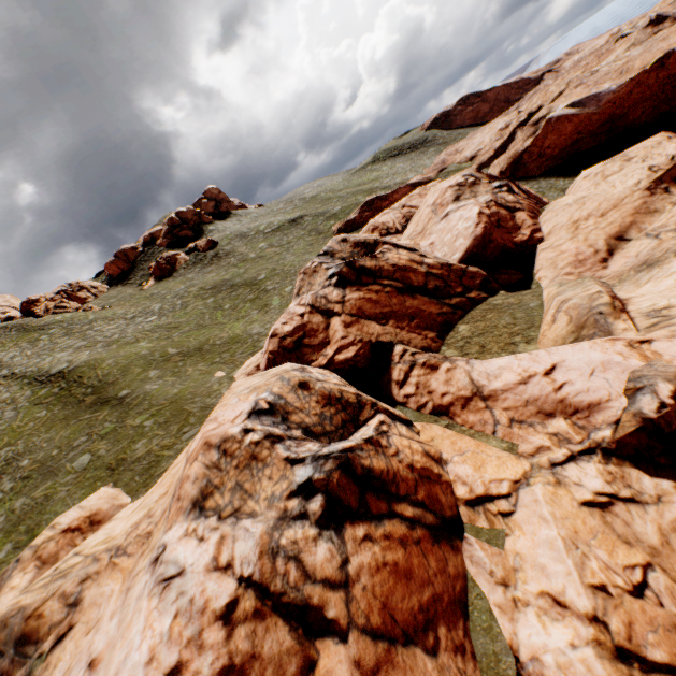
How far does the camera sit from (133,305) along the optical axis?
50.8 metres

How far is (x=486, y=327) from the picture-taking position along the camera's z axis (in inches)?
846

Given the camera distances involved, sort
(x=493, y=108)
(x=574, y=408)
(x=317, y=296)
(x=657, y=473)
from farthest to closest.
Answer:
(x=493, y=108)
(x=317, y=296)
(x=574, y=408)
(x=657, y=473)

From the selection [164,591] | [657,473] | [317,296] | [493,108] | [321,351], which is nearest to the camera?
[164,591]

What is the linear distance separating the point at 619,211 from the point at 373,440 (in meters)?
24.4

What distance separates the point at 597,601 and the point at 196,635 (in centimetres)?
1008

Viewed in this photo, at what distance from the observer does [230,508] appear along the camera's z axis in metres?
10.7

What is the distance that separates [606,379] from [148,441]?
25712 mm

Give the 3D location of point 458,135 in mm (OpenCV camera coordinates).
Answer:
(24800, -41692, 70535)

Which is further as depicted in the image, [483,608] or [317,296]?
[317,296]

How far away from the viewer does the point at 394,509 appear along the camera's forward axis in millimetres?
11445

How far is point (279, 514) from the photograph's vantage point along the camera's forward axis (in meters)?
10.3

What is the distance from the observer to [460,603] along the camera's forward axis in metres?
10.8

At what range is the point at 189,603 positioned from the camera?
8.24m

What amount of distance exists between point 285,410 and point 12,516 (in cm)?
2078

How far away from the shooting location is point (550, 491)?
1233 centimetres

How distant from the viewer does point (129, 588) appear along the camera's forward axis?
11295 millimetres

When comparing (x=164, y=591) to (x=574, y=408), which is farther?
(x=574, y=408)

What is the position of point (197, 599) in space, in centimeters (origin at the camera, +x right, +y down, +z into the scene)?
(-341, 631, 837)

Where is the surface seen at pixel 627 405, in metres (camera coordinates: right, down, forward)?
(10.59, 2.47, 12.57)

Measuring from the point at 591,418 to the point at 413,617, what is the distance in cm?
972

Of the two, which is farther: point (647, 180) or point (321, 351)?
point (647, 180)

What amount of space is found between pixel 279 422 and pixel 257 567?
5124 millimetres
